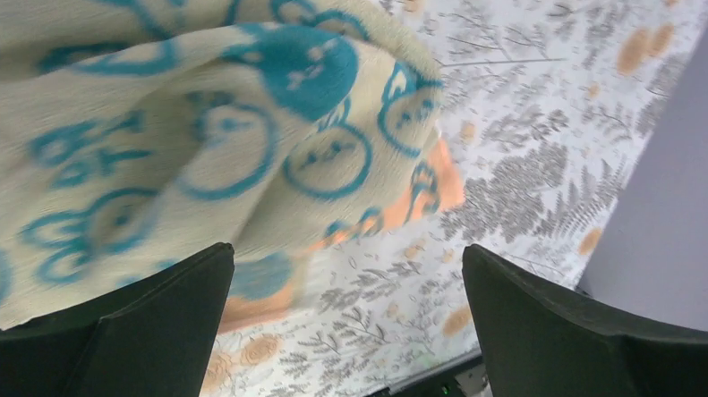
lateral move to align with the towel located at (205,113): 70 mm left
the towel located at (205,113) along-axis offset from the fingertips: 73 mm
